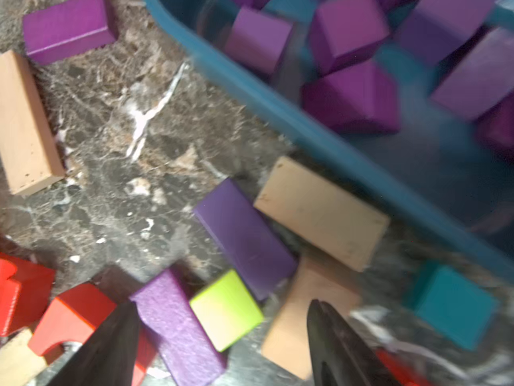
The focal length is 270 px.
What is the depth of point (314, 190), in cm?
13.7
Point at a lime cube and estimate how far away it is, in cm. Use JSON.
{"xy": [224, 309], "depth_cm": 14.8}
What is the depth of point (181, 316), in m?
0.150
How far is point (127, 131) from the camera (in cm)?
18.2
